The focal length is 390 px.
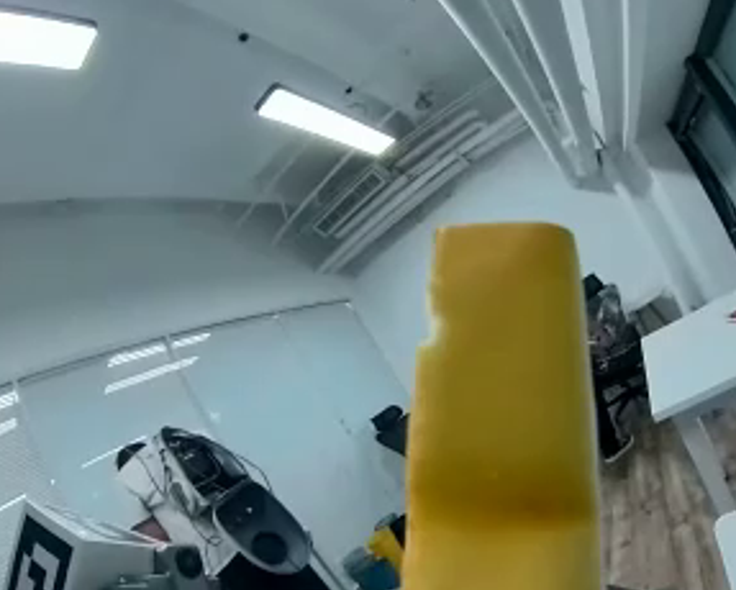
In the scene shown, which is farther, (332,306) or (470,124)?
(332,306)

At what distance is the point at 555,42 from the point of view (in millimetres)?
1391

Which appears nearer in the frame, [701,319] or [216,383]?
[701,319]

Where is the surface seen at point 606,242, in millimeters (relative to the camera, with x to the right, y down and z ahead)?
(2182, -613, 3287)

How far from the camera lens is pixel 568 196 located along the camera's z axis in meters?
3.504

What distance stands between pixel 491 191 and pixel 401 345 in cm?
199.4

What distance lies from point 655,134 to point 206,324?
3.543 m

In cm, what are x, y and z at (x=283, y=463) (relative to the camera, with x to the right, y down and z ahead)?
(-72.1, 125.8, 298.6)

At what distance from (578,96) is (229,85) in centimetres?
221.0

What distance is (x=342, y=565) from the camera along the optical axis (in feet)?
8.576

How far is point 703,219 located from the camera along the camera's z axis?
1.963 m

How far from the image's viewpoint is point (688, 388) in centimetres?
64.7

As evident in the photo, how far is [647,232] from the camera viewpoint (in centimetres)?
268.4

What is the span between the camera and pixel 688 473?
4.148ft

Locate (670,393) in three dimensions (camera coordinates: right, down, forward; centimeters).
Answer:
(68.3, 20.1, 68.7)

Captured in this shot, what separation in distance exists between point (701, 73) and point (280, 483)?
3.595m

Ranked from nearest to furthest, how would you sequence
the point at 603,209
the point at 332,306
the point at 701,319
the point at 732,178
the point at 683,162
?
the point at 701,319 → the point at 732,178 → the point at 683,162 → the point at 603,209 → the point at 332,306

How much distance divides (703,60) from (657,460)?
6.795 feet

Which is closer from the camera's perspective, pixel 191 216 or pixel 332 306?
pixel 191 216

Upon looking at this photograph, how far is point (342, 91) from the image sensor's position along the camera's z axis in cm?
323.9

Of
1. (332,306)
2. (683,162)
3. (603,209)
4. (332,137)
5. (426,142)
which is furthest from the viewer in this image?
(332,306)

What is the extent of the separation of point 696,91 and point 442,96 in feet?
7.830

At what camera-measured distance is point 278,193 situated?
4.040m
